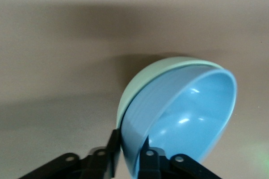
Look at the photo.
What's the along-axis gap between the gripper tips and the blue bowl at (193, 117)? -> 4.9cm
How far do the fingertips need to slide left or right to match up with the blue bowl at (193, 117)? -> right 7.5cm
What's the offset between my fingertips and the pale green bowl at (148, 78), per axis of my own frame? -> right 1.7cm, then up 6.1cm, then back 1.2cm
